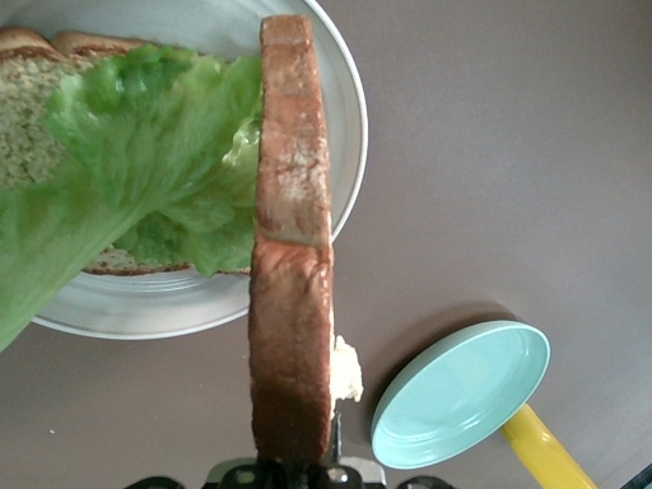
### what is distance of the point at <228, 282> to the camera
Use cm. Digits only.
28.5

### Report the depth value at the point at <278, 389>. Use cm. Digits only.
10.8

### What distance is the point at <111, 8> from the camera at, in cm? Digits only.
19.4

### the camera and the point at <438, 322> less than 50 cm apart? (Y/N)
Y.

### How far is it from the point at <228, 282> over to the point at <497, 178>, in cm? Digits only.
19.8

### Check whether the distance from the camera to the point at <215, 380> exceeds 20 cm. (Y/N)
Y.

